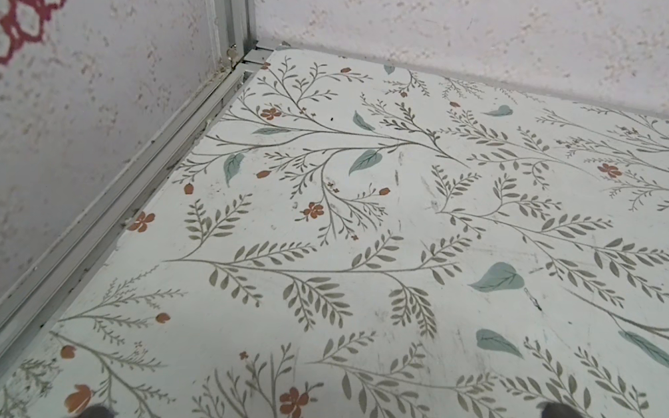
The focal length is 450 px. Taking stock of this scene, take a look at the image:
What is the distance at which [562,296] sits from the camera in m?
0.255

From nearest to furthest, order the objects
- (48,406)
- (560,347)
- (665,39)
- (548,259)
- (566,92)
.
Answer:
(48,406) → (560,347) → (548,259) → (665,39) → (566,92)

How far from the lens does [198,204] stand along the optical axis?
0.290 m

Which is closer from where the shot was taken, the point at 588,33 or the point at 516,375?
the point at 516,375

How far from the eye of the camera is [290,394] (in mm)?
214

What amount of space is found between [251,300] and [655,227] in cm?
26.0

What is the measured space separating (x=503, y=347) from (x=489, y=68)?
296 mm

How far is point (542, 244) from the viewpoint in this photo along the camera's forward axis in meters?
0.280

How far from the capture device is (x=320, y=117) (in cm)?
35.8

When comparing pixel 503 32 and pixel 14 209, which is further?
pixel 503 32

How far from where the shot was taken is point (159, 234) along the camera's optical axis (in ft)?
0.891

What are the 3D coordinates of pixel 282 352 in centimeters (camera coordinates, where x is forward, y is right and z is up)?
(22.7, -2.6, -6.6)

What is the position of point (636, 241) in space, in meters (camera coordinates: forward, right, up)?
(0.284, 0.190, -0.018)

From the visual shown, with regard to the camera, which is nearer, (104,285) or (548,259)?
(104,285)

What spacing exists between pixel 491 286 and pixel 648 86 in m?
0.296

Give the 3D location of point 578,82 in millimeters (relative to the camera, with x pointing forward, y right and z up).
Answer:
(426, 236, 116)

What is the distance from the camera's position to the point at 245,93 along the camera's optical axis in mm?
379

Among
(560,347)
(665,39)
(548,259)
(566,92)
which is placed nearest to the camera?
(560,347)

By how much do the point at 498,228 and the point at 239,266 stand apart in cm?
16.3

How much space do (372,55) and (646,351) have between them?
345mm

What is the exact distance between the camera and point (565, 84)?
429mm

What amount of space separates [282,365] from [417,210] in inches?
5.04

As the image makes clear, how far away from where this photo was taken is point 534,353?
23.2 cm
